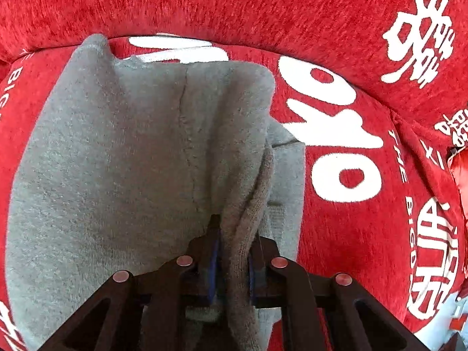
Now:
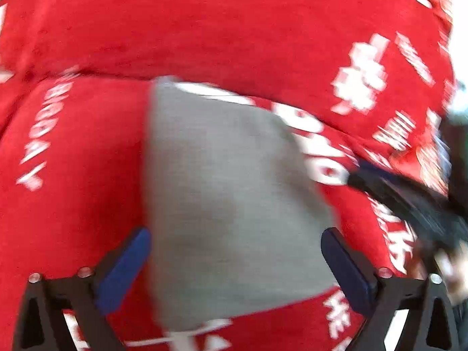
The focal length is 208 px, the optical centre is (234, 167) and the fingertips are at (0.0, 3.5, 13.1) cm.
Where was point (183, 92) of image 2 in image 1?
[97, 55]
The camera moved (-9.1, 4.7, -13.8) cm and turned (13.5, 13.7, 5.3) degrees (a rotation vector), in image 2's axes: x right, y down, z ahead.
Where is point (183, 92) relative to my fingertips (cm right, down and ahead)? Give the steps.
Same point in image 1: (97, 55)
Lens distortion: too large to triangulate
Depth: about 27.2 cm
Right of the camera: about -7.2 cm
Down from the camera: about -10.4 cm
From the fingertips = (right, down, depth) - fingertips = (-7.2, -10.4, 27.2) - (0.0, 3.5, 13.1) = (-7.2, -13.9, 14.1) cm
Between the fingers? no
